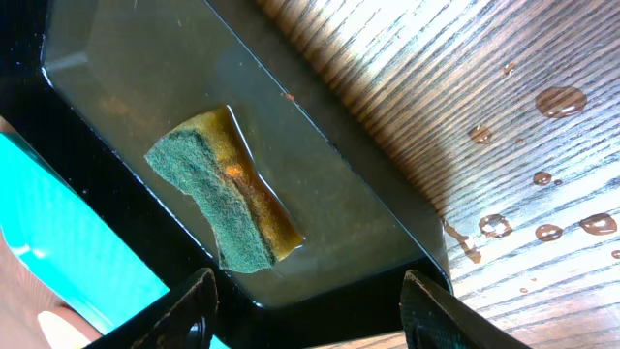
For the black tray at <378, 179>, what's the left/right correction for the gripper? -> right: 28 mm
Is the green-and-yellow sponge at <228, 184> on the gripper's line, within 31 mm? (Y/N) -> N
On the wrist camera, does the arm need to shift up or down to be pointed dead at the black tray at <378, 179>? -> up
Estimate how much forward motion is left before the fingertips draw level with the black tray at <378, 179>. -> about 42 mm
